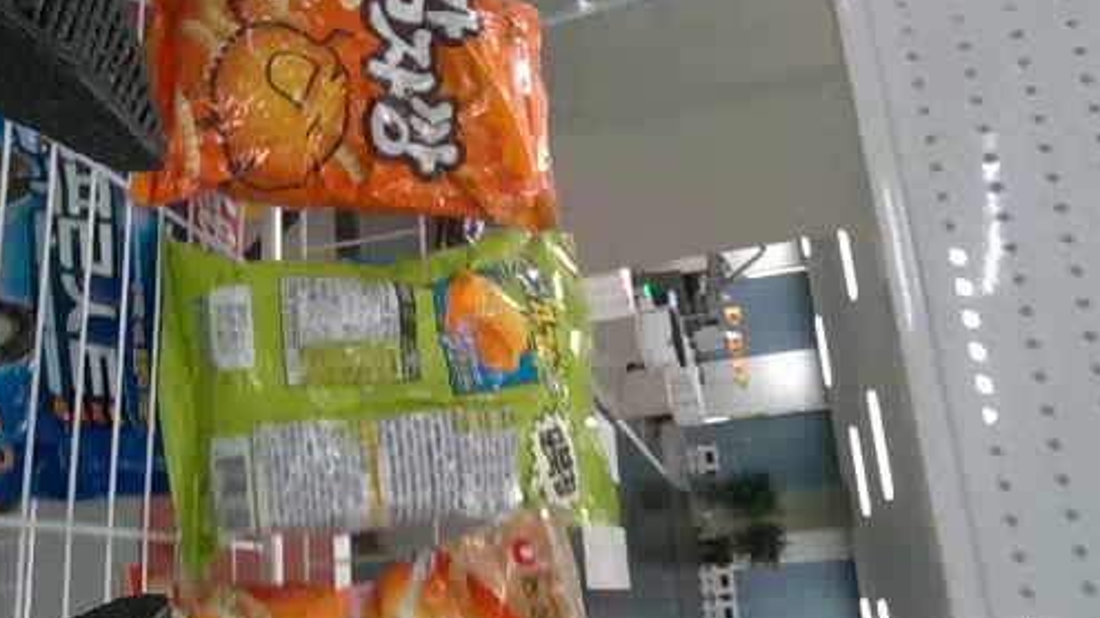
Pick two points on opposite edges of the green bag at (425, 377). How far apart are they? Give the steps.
Actual size ~ 22.1 cm
Opposite edges: (160, 411), (590, 357)
Size in the image = sqrt((590 - 160)**2 + (411 - 357)**2) = 433 px
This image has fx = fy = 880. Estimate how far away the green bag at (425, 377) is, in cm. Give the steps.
Distance = focal length * actual size / size in the image = 880 * 22.1 / 433 = 44.9 cm
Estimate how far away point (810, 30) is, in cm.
154.6
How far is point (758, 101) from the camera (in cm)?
160.6
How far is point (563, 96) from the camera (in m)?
1.68
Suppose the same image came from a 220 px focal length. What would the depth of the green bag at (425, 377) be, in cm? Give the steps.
Distance = focal length * actual size / size in the image = 220 * 22.1 / 433 = 11.2 cm
